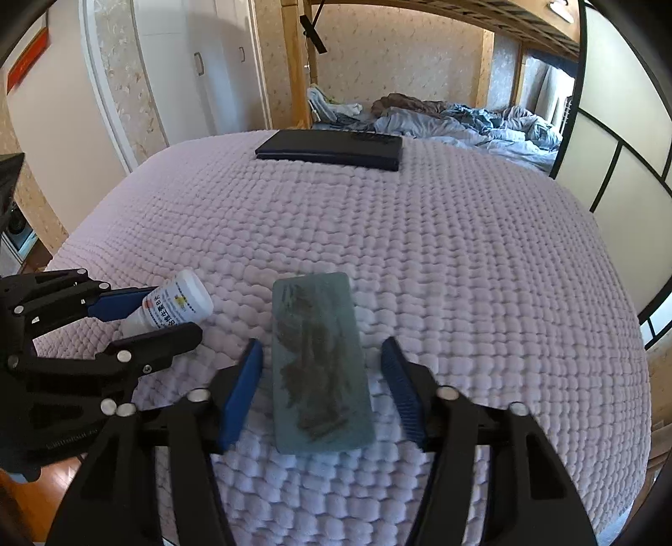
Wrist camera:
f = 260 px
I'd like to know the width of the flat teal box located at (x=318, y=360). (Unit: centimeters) Around 4.3cm, I'd say.
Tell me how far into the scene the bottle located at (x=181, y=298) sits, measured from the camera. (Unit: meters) Estimated at 0.125m.
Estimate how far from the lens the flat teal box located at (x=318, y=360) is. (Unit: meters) 0.116m, roughly.
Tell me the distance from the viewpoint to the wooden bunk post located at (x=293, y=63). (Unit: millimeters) Roughly 750mm.
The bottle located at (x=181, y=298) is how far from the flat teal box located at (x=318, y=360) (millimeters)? It's about 80mm.
